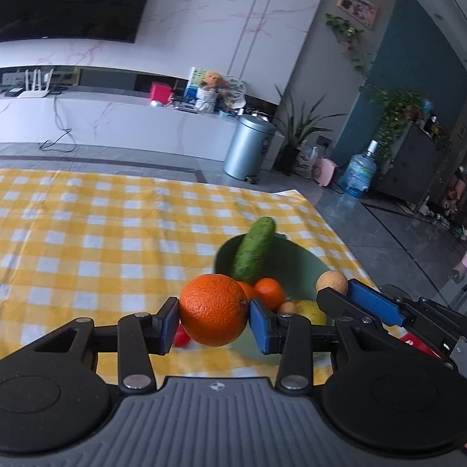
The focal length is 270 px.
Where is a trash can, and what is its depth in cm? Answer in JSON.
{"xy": [250, 148], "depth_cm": 160.1}
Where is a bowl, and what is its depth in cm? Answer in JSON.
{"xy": [301, 259], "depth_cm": 40.1}
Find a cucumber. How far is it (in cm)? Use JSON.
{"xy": [254, 250], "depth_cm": 34.2}
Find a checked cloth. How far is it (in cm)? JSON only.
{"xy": [72, 244], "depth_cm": 36.6}
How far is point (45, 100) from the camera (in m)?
1.216
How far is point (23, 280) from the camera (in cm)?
28.8
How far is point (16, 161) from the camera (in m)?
1.156
